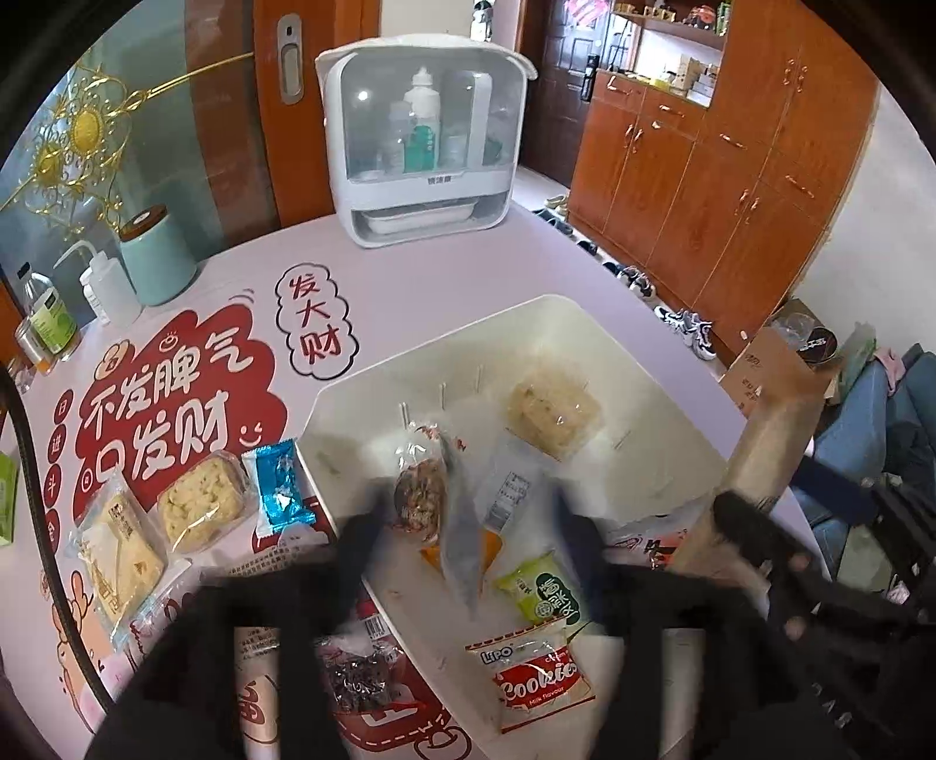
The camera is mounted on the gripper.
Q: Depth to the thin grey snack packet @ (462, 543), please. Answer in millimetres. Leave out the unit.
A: 233
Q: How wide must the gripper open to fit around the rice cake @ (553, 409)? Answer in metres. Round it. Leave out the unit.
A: 0.08
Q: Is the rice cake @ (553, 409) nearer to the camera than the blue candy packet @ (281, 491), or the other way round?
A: blue candy packet
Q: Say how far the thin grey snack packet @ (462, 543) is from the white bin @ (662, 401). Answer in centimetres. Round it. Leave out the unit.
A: 18
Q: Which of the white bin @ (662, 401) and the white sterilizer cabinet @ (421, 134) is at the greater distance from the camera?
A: white sterilizer cabinet
